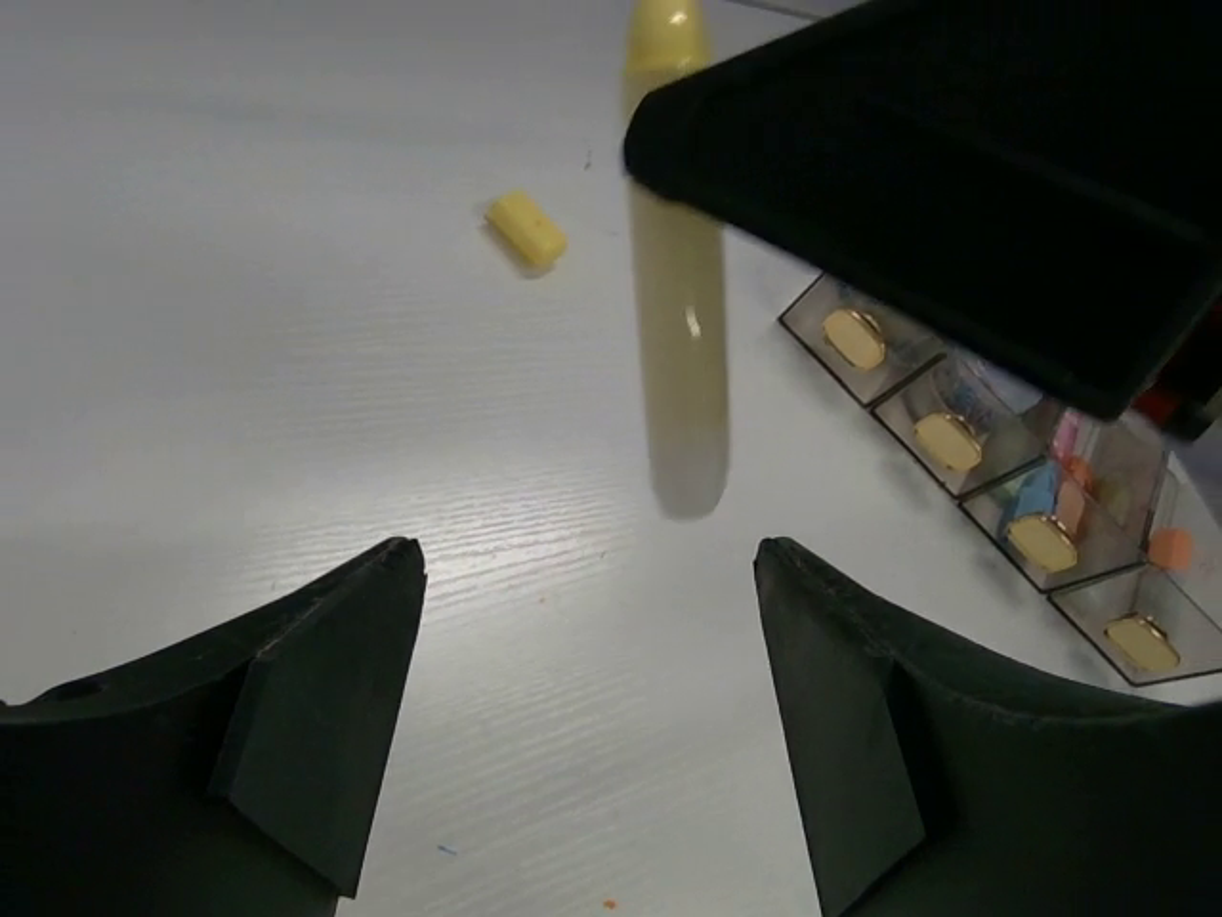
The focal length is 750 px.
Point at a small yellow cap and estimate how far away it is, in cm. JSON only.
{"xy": [524, 230], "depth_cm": 37.4}
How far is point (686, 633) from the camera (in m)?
0.330
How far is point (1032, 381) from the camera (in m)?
0.098
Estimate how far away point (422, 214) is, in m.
0.370
